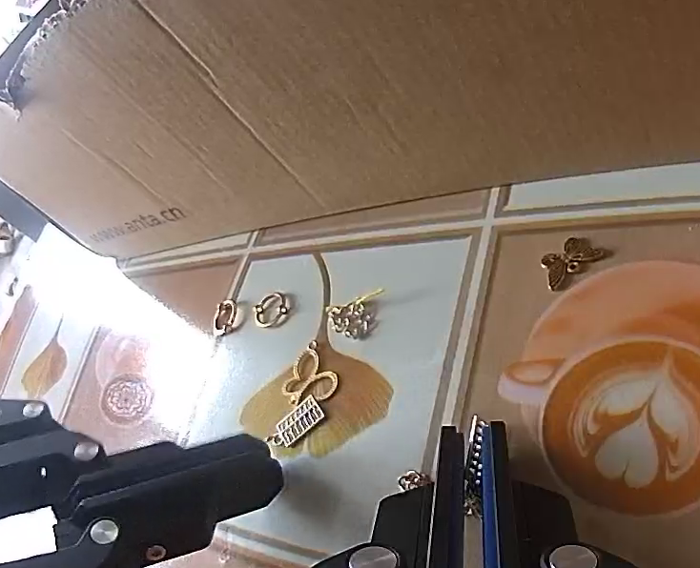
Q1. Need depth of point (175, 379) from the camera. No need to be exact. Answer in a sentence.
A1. It's roughly 27 cm from the lens.

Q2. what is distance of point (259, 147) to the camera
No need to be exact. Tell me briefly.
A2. Roughly 23 cm.

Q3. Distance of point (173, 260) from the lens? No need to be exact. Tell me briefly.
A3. 32 cm.

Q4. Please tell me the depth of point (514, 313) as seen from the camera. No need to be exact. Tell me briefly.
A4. Looks like 19 cm.

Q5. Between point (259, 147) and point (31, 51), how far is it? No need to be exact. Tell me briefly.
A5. Approximately 11 cm.

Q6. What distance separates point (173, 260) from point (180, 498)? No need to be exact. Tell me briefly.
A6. Looks like 20 cm.

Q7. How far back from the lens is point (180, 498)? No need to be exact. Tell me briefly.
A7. Roughly 14 cm.

